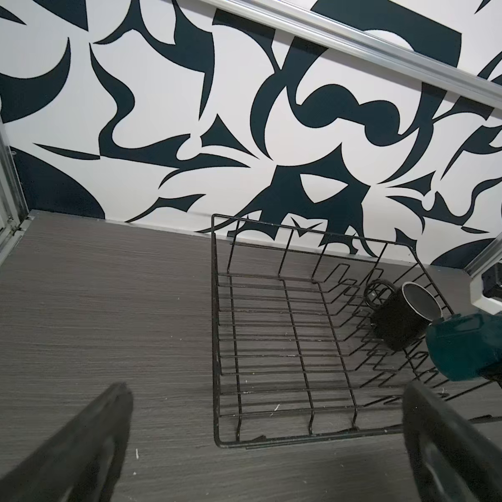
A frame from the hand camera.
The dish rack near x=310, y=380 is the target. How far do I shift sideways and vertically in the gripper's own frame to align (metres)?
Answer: right 0.082 m, down 0.313 m
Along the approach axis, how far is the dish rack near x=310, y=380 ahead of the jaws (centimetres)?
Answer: 25.3 cm
